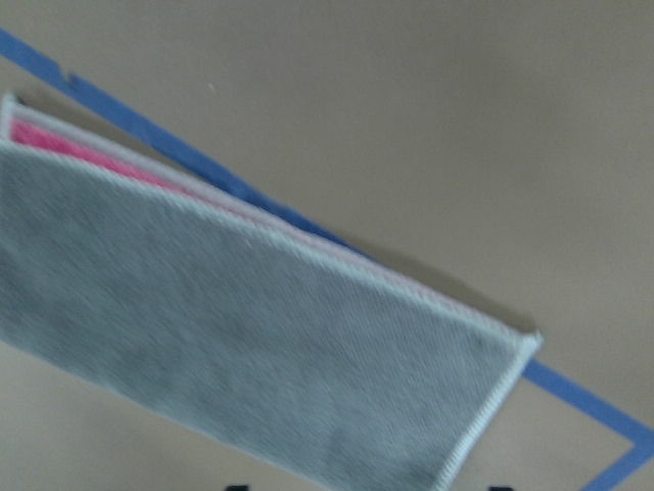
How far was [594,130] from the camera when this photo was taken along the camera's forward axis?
16.5 centimetres

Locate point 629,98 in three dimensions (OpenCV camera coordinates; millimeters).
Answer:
(103, -49, 160)

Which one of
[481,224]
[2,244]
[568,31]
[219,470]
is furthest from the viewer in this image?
[219,470]

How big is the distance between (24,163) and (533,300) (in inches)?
8.81

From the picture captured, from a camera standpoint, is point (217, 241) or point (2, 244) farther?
point (2, 244)

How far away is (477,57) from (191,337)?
17.1 cm

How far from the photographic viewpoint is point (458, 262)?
192 millimetres

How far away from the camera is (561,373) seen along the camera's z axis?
0.666 feet

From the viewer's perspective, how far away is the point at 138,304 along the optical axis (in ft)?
0.731

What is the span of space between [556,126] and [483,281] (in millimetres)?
65

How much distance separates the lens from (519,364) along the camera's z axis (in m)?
0.200

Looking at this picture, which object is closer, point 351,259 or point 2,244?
point 351,259

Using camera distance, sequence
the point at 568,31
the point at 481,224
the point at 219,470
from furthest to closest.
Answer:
the point at 219,470, the point at 481,224, the point at 568,31

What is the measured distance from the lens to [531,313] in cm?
19.5

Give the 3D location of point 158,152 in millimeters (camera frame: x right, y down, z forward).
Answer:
(-69, -37, 194)

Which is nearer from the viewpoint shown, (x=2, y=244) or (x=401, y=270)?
(x=401, y=270)

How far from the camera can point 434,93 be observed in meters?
0.169

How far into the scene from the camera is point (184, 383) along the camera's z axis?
238mm

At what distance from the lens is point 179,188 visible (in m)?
0.198

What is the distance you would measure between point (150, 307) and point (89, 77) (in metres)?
0.103

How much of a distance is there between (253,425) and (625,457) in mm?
175

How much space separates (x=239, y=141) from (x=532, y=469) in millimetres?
203

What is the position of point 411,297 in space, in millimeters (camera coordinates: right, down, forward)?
(35, 22, 196)
